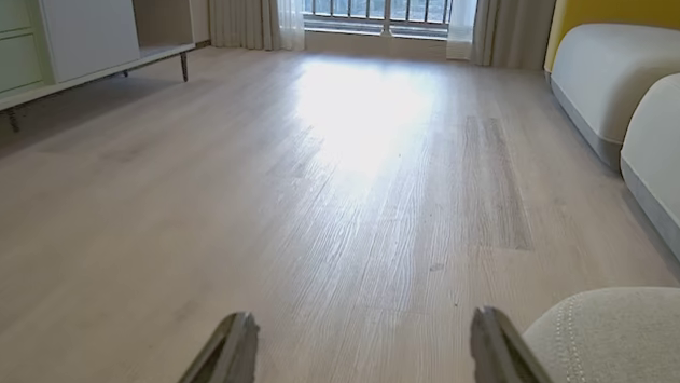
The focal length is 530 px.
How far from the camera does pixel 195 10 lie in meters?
3.30

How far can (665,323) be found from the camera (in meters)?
0.33

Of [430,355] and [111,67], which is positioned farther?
[111,67]

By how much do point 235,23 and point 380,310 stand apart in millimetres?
2925

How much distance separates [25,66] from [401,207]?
116.7 cm

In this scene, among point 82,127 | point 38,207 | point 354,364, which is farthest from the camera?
point 82,127

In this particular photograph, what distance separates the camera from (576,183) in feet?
4.97

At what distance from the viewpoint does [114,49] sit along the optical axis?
6.450ft

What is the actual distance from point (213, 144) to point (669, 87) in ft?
4.24

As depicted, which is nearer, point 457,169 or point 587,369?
point 587,369

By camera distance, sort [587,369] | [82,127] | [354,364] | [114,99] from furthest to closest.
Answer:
[114,99] > [82,127] > [354,364] > [587,369]

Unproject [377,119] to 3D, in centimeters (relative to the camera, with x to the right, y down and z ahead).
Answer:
(14.8, -27.1, 209.7)

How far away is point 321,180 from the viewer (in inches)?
59.07

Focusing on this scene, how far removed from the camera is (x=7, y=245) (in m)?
1.14

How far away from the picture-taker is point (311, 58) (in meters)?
3.30

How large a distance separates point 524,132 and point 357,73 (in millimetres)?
1160

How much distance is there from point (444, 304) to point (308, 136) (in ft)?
3.45

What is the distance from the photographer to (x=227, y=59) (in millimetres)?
3200

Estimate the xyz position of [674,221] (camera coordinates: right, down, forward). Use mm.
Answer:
(685, 62, 1068)

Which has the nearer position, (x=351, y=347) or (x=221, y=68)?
(x=351, y=347)

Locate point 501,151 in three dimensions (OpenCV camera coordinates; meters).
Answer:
(0.535, -0.127, 1.768)

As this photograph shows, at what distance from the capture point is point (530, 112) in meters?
2.24

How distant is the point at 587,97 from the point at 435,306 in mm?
1181
